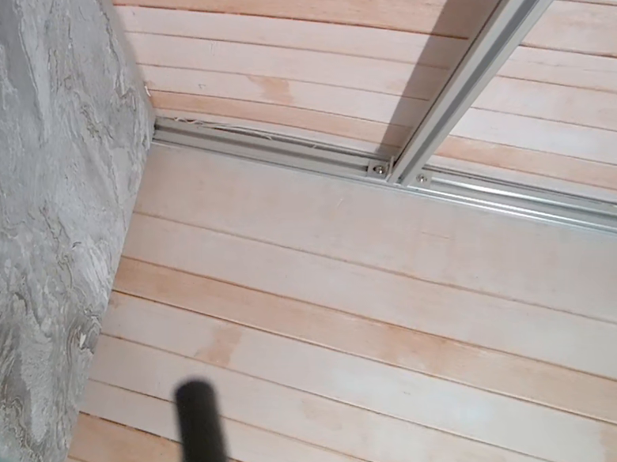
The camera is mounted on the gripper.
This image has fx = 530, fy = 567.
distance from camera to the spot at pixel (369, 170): 837 millimetres
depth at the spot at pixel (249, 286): 803 millimetres
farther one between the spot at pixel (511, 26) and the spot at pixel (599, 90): The spot at pixel (599, 90)
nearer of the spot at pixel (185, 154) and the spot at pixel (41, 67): The spot at pixel (41, 67)
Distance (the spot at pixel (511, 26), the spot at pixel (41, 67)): 385 millimetres
